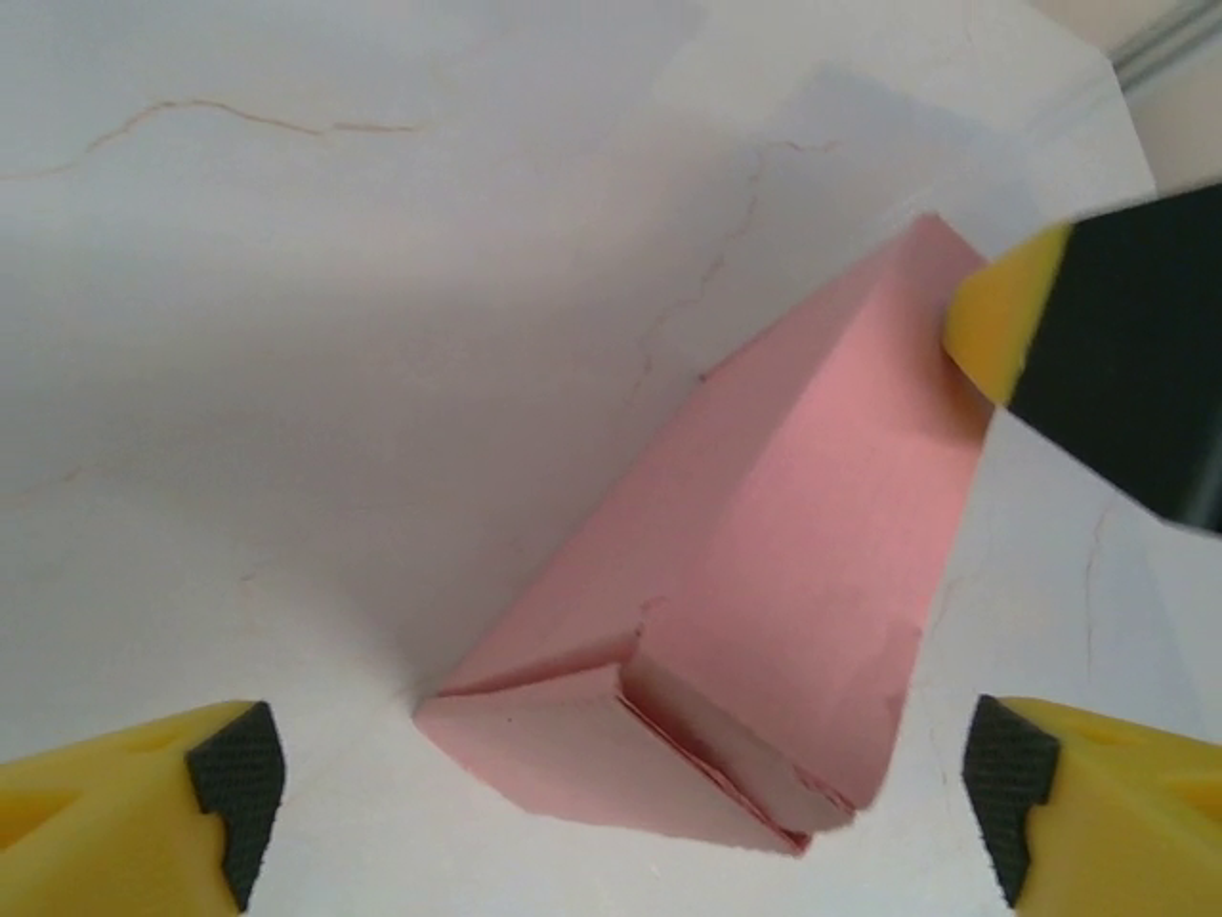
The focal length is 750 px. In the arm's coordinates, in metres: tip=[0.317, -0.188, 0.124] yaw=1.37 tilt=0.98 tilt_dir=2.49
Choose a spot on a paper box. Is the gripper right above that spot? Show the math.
Paper box: pixel (762, 556)
Going straight down, the gripper lands at: (375, 752)
Gap right in the image ≈ 0.028 m
Gap up in the image ≈ 0.027 m
Image right, in the arm's axes = (cos(yaw), sin(yaw)) = (cos(1.37), sin(1.37)) = (0.199, 0.980)
Image up, in the arm's axes = (-sin(yaw), cos(yaw)) = (-0.980, 0.199)
Move = gap right * image right + gap up * image up = 0.028 * (0.199, 0.980) + 0.027 * (-0.980, 0.199) = (-0.021, 0.033) m
Goal = tip + move = (0.317, -0.188) + (-0.021, 0.033) = (0.296, -0.155) m
Distance to move = sqrt((-0.021)^2 + 0.033^2) = 0.039 m
Lined up (within 0.02 m)? 0.039 >= 0.02, so no
